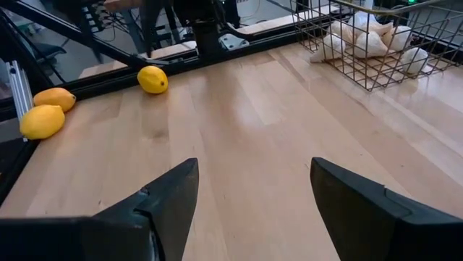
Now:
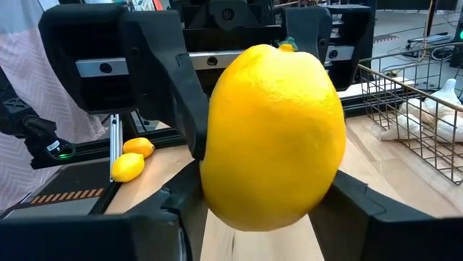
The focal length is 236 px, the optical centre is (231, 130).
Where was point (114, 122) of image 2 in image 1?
[13, 71]
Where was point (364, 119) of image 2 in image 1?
[296, 46]
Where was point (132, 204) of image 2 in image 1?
[54, 161]
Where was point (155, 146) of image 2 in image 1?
[76, 96]
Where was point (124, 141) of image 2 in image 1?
[34, 93]
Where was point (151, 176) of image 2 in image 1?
[76, 128]
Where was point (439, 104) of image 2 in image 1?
[359, 23]
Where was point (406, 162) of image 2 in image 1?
[330, 78]
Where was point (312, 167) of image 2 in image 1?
moved
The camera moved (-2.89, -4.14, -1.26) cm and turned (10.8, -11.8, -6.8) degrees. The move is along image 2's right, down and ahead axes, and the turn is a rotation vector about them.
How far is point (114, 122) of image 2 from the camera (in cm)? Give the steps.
In image 1: (13, 71)
Lens distortion: small
Corrected for the turn = (13, 71) rotated by (-10.8, 11.8, 6.8) degrees = (99, 103)
Shift in y = 103 − 122 = -19 px
Pixels from centre = 103 − 130 = -27 px
Depth = (focal length × move down − pixels from centre × move ahead) / shift = (236 × (-4.14) − (-27) × (-1.26)) / (-19) = (-977.04 − 34.02) / (-19) = -1011.06 / (-19) = 53.2 cm
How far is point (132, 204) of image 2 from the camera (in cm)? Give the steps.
In image 1: (54, 161)
Lens distortion: small
Corrected for the turn = (54, 161) rotated by (-10.8, 11.8, 6.8) degrees = (112, 184)
Shift in x = 112 − 132 = -20 px
Pixels from centre = 112 − 231 = -119 px
Depth = (focal length × move right − pixels from centre × move ahead) / shift = (236 × (-2.89) − (-119) × (-1.26)) / (-20) = (-682.04 − 149.94) / (-20) = -831.98 / (-20) = 41.6 cm
